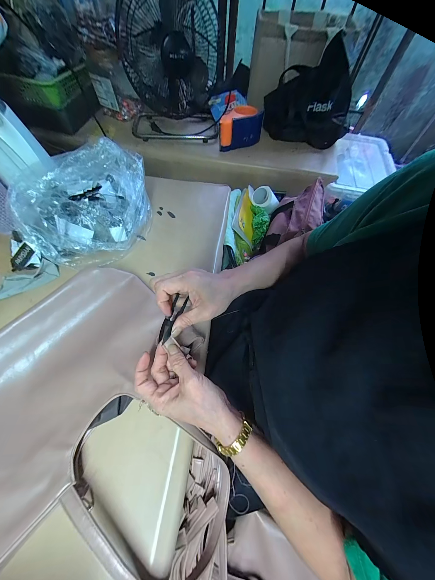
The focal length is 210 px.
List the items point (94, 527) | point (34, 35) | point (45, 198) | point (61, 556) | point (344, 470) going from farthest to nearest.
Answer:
point (34, 35)
point (45, 198)
point (61, 556)
point (94, 527)
point (344, 470)

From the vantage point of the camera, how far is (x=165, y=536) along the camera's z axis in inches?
11.49

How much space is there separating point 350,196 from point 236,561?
3.585 feet

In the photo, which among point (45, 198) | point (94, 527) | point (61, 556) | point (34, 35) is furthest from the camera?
point (34, 35)

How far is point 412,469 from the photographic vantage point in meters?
0.141

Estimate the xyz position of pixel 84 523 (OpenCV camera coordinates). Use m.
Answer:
(-0.168, 0.295, 0.262)

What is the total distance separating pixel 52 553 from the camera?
0.288m

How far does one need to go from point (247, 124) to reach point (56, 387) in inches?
32.81

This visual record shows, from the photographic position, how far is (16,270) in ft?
1.478

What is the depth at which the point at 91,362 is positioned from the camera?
34.1 cm

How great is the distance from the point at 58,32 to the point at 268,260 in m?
0.967

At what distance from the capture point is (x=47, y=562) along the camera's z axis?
28.3 cm

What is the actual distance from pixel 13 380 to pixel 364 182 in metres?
1.179

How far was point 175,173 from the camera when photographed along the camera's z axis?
0.788 metres

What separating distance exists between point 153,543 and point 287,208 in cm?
73.3

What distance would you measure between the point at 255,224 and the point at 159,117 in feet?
1.781

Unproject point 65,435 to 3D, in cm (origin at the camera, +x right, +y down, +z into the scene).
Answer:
(-22.4, 21.3, 30.6)

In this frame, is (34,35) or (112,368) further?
(34,35)

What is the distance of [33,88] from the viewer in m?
0.592

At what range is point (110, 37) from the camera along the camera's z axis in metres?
0.595

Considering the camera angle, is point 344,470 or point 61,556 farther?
point 61,556

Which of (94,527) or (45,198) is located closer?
(94,527)

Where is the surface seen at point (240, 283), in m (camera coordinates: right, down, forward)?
(0.035, -0.009, 0.318)
